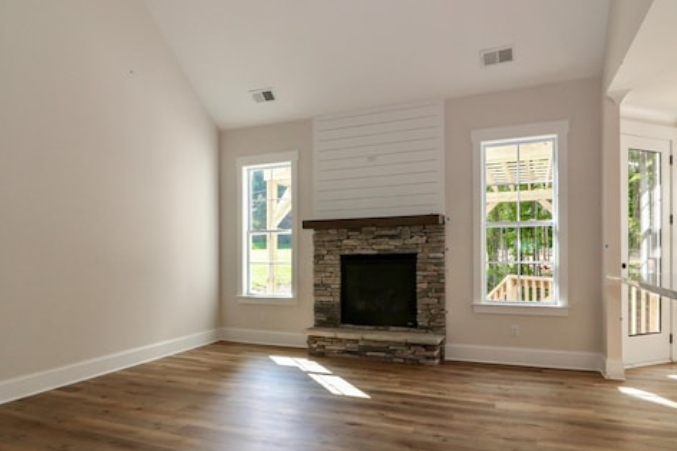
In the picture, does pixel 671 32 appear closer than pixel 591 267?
Yes

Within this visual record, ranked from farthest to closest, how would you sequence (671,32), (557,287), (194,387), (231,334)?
(231,334) → (557,287) → (194,387) → (671,32)

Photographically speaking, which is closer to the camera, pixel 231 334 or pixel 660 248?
pixel 660 248

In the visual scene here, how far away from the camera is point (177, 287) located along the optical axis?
5.34m

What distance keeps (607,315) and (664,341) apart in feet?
4.05

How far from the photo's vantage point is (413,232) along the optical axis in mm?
5061

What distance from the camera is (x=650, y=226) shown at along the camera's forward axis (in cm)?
467

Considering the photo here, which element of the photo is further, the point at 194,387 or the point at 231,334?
the point at 231,334

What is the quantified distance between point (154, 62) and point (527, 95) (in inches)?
162

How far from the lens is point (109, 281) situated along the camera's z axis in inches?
176

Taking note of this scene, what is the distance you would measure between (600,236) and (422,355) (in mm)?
2133

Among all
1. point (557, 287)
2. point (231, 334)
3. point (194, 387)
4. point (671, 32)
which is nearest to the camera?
point (671, 32)

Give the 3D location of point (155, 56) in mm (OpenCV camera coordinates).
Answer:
(-2075, -1909, 5145)

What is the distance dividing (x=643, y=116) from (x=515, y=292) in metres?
2.21

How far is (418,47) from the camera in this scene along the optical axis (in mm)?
4574

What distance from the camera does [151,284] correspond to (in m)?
4.97

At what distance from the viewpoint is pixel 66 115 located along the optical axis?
412 cm

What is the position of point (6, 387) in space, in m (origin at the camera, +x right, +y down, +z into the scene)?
(-2.67, 1.31, 3.51)

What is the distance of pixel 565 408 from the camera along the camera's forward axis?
3226mm

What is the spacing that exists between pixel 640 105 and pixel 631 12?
1.71 m

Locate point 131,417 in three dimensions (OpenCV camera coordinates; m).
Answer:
(-1.49, 1.39, 3.12)

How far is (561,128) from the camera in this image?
4.55 m

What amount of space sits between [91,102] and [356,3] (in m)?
2.72
